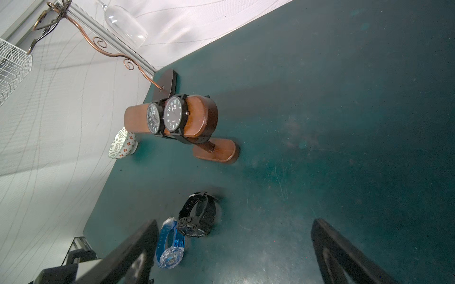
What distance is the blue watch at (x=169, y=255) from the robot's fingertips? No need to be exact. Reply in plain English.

Estimated at 26 centimetres.

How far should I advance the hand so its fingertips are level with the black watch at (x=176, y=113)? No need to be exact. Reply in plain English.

Looks like 12 centimetres.

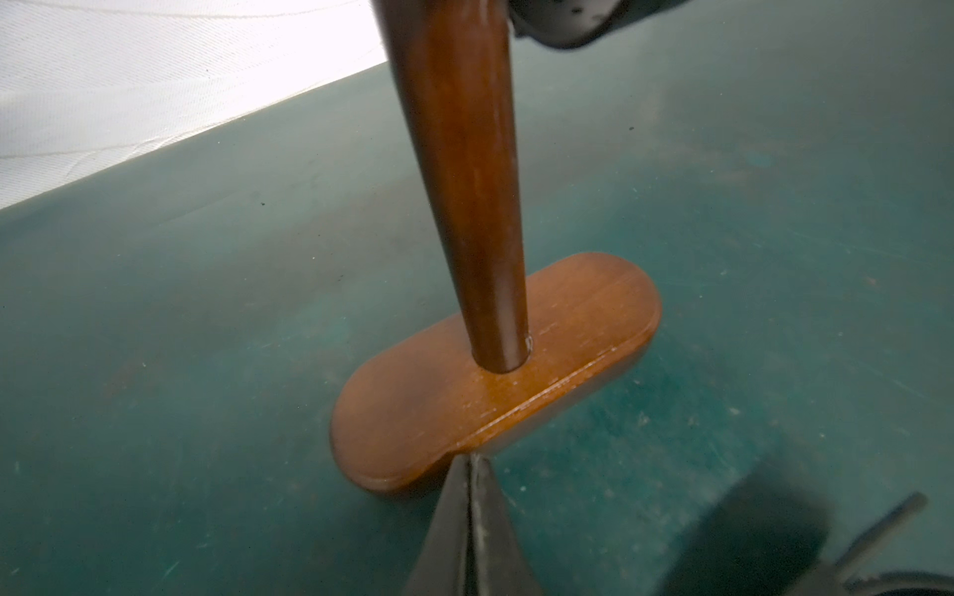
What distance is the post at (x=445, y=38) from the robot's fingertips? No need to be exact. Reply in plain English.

Estimated at 10 centimetres.

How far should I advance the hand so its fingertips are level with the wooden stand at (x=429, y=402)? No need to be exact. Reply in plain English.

Looks like 2 centimetres.

